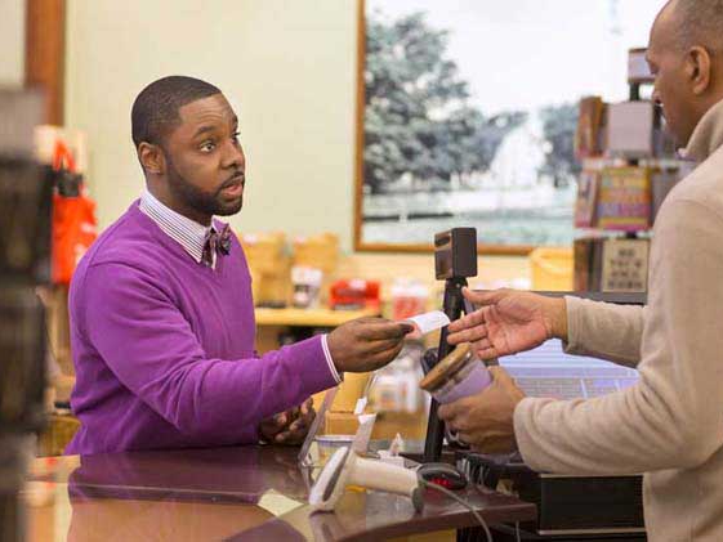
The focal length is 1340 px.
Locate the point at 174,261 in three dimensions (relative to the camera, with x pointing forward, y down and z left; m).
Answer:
(2.89, -0.02, 0.40)

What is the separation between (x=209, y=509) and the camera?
226 cm

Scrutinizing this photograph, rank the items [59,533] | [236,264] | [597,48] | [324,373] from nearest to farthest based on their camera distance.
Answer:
[59,533] < [324,373] < [236,264] < [597,48]

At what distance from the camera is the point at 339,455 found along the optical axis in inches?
88.3

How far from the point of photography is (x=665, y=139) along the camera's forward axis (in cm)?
569

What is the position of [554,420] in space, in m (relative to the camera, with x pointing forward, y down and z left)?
(2.09, 0.23, -0.30)

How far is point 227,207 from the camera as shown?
3011mm

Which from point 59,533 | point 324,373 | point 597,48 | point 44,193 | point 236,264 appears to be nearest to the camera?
point 44,193

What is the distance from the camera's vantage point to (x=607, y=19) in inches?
334

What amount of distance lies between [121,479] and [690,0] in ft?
4.34

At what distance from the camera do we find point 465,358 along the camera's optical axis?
7.40 feet

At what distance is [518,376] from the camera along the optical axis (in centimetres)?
283

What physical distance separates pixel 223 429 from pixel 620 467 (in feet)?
3.44

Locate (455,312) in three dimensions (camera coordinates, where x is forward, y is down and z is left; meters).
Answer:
(2.71, 0.08, -0.19)

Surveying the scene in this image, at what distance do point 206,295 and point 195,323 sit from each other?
0.08 metres

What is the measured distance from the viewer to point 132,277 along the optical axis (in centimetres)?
275

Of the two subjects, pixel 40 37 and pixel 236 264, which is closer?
pixel 236 264

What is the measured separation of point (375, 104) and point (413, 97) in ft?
0.82

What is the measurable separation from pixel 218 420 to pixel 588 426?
0.91 meters

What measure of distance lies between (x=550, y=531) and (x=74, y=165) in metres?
5.82

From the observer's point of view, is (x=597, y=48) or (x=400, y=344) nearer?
(x=400, y=344)

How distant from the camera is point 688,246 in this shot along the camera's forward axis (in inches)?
73.3

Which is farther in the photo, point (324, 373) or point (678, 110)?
point (324, 373)
